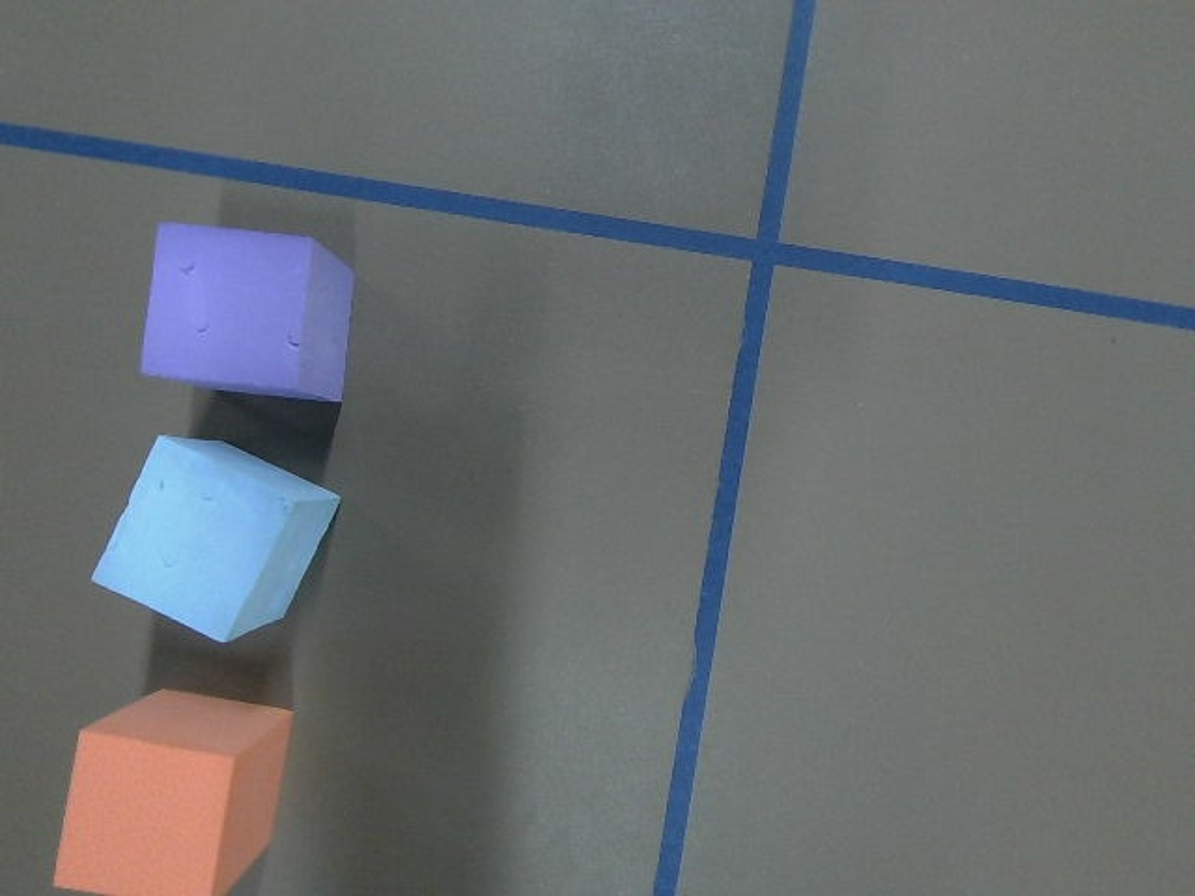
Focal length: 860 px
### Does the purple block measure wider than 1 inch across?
Yes.

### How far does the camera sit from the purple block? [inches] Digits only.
13.2

